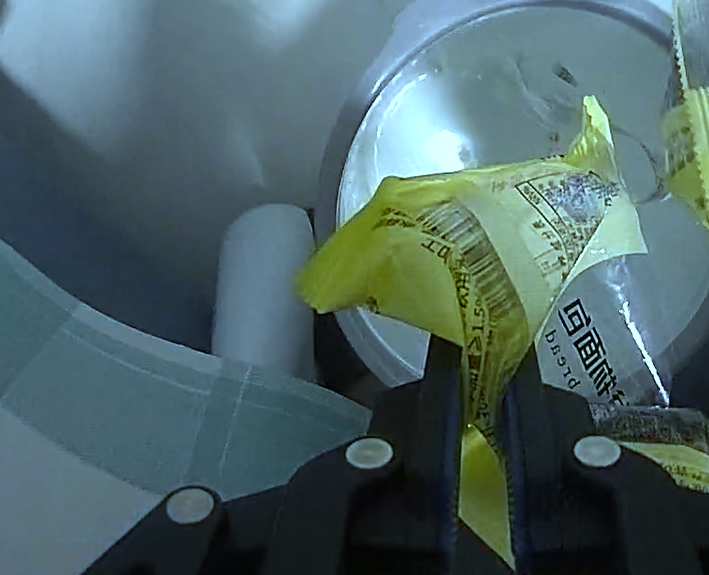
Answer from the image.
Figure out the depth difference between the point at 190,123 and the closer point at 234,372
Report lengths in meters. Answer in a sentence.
The additional distance from the camera to the point at 190,123, beyond the point at 234,372, is 0.180 meters.

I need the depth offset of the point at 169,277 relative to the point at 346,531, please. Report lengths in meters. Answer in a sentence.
Compared with the point at 346,531, the point at 169,277 is farther from the lens by 0.396 meters.

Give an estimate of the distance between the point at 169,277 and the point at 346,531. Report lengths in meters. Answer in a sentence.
A straight line from the point at 169,277 to the point at 346,531 would be 0.426 meters long.

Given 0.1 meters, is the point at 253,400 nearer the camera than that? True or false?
false

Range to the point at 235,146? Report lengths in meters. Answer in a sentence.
The z-distance from the camera to the point at 235,146 is 0.427 meters.

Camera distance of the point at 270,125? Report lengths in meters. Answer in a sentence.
The distance between the camera and the point at 270,125 comes out to 0.422 meters.

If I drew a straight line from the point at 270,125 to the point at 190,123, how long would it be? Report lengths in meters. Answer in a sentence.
The estimated distance from the point at 190,123 to the point at 270,125 is 0.064 meters.

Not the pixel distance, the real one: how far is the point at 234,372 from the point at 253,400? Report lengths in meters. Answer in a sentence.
The straight-line distance between the point at 234,372 and the point at 253,400 is 0.018 meters.

